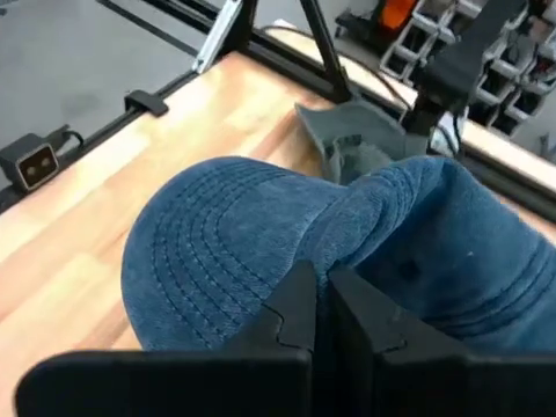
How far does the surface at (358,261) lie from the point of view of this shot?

0.102 m

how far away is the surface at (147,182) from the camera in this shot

0.463 m

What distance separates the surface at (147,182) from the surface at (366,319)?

0.437 m

